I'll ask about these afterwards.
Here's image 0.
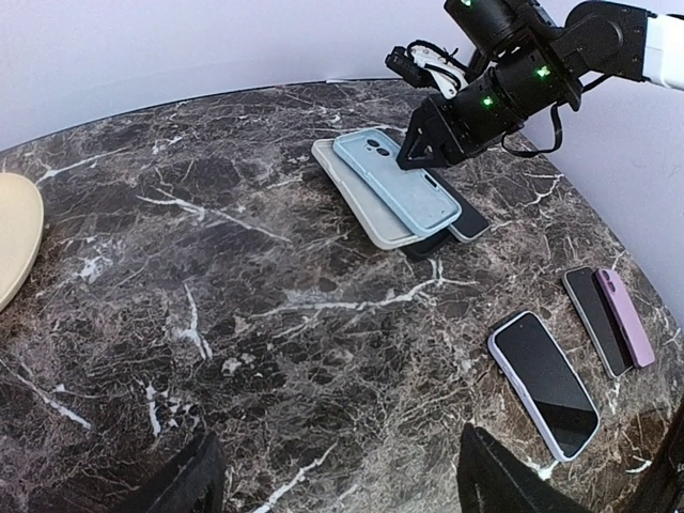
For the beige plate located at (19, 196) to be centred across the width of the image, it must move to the right.
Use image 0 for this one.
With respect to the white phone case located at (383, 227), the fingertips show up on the left side of the frame.
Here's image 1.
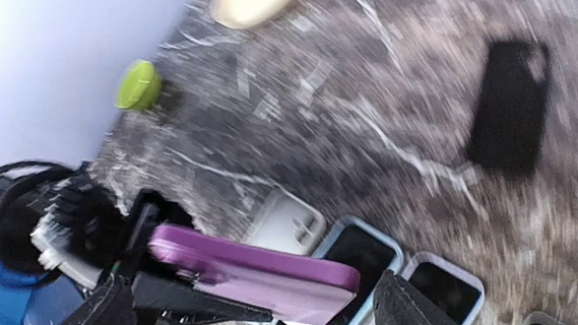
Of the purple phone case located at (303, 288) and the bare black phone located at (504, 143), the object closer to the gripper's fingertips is the purple phone case.
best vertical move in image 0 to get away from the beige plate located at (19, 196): down
